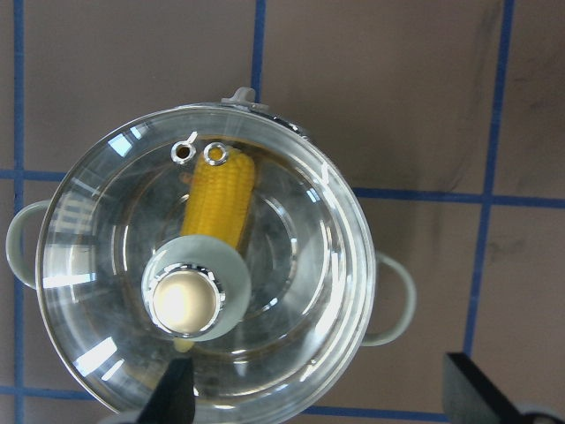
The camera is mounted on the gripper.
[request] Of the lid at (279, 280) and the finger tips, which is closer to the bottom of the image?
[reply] the finger tips
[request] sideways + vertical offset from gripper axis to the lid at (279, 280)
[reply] 0.7 inches to the left and 1.0 inches down
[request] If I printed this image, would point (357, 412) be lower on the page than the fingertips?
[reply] yes
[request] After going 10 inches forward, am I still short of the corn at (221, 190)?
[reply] no
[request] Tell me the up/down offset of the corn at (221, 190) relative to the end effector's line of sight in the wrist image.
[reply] 2.4 inches up
